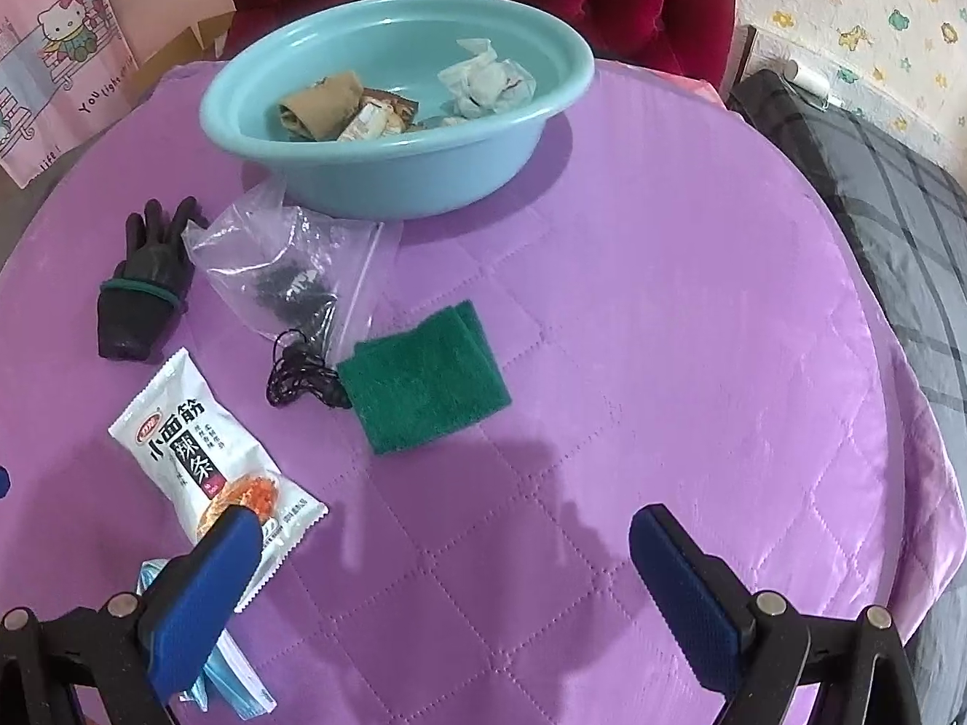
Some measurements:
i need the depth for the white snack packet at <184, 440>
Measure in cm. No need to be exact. 21 centimetres
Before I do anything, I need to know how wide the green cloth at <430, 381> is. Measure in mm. 74 millimetres
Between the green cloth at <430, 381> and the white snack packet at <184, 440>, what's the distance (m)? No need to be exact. 0.14 metres
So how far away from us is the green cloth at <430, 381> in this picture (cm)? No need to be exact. 23 centimetres
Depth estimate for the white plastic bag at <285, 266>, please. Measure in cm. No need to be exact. 23 centimetres
